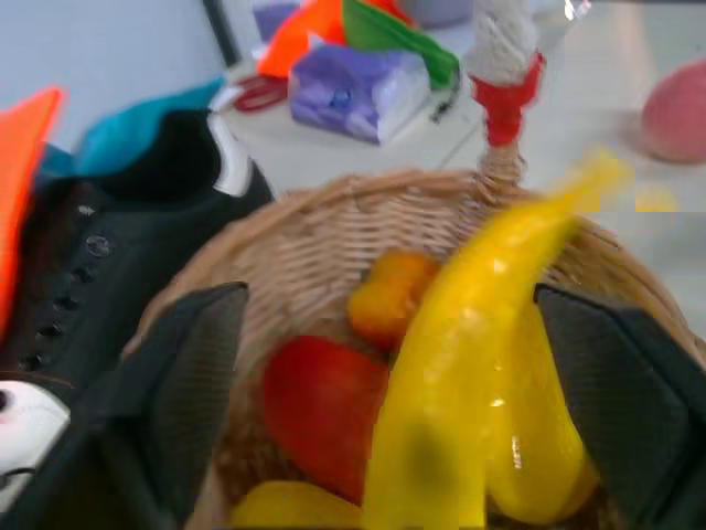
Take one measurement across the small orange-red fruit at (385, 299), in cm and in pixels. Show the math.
Real size: about 5.6 cm
Opposite edges: (364, 339), (412, 250)
Size in the image = sqrt((412 - 364)^2 + (339 - 250)^2) = 101 px
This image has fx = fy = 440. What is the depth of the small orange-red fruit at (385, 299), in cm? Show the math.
Depth = focal length * real size / size in the image = 440 * 5.6 / 101 = 24.4 cm
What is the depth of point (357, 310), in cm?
23.6
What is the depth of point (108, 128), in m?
0.29
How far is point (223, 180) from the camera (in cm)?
27.5
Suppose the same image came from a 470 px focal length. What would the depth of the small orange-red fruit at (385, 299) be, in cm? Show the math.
Depth = focal length * real size / size in the image = 470 * 5.6 / 101 = 26.1 cm
